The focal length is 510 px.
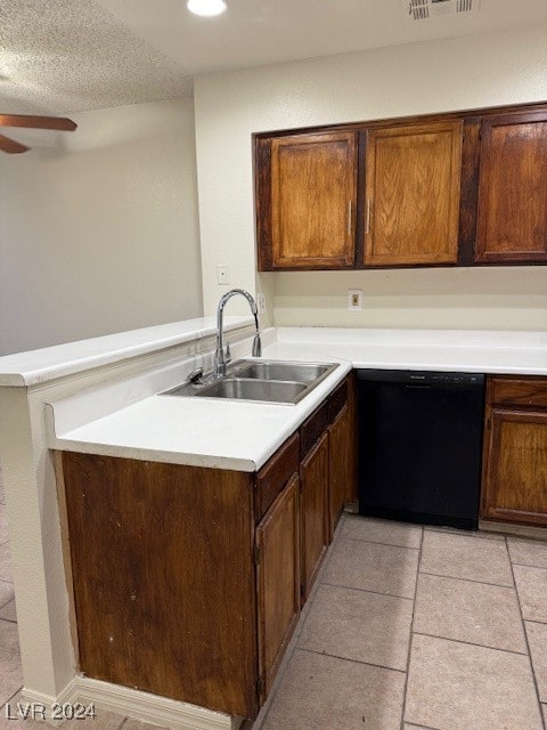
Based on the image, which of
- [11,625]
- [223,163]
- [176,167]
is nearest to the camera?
[11,625]

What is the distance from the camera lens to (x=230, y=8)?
83.9 inches

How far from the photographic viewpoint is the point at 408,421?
2477 millimetres

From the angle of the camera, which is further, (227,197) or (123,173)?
(123,173)

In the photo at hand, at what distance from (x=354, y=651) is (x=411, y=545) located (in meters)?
0.77

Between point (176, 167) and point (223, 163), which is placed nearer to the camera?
point (223, 163)

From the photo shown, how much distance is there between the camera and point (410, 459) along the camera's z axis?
2.50m

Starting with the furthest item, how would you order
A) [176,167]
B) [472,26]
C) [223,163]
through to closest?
[176,167], [223,163], [472,26]

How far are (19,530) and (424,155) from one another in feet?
7.84

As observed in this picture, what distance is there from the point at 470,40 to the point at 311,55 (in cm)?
76

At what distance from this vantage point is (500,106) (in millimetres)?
2420

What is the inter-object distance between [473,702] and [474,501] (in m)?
1.06

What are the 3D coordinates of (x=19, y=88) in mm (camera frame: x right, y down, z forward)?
(-1548, -1687, 3111)

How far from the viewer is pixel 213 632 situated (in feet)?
4.40

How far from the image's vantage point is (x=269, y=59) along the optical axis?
265cm

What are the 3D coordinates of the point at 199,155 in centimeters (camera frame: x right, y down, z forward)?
(-42, -121, 294)

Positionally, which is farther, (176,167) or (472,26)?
(176,167)

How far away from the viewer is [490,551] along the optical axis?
2.34 m

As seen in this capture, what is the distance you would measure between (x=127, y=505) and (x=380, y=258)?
74.8 inches

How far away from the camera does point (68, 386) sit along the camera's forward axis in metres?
1.44

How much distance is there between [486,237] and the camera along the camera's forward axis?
2.54 meters

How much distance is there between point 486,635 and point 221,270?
2194mm

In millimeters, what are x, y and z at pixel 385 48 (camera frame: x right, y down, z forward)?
(556, -1567, 2525)
